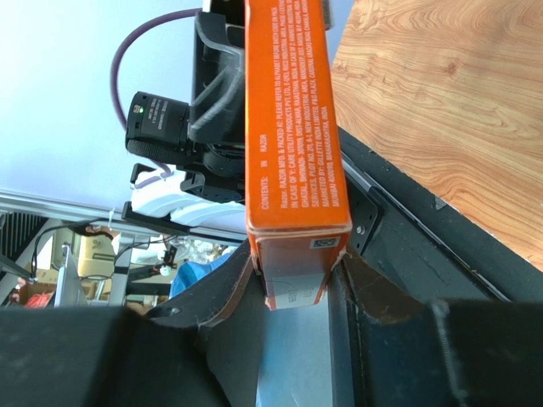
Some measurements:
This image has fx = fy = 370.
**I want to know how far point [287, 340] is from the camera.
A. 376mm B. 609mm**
B

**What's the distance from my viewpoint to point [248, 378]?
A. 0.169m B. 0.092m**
B

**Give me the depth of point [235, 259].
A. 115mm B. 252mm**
A

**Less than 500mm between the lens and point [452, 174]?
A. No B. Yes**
B

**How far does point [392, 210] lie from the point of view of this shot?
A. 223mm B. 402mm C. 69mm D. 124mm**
B

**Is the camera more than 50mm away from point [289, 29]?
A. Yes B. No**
A

